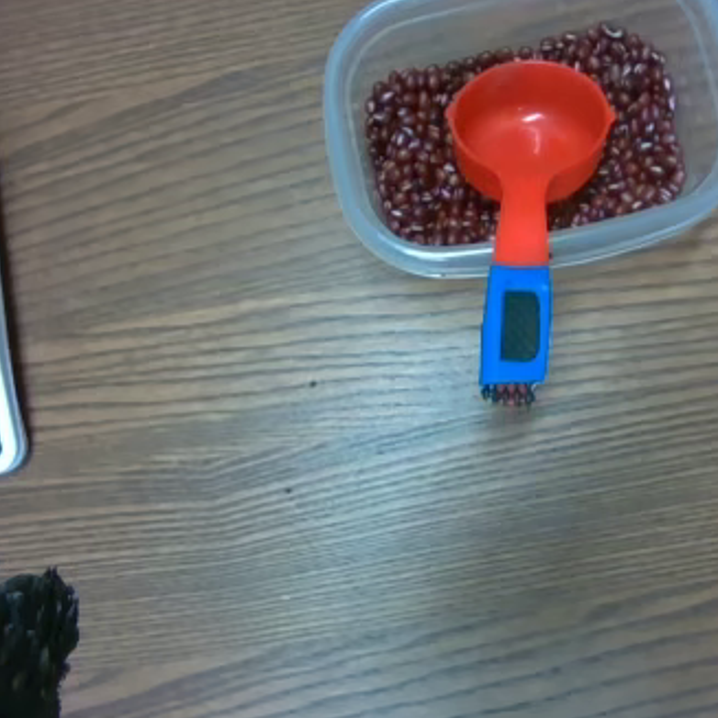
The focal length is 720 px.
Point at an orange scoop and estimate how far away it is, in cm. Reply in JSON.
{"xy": [530, 115], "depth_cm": 31.7}
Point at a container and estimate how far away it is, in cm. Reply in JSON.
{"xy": [506, 5], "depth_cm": 29.1}
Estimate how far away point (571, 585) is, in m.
0.321
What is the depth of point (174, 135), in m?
0.359
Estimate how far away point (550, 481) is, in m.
0.327
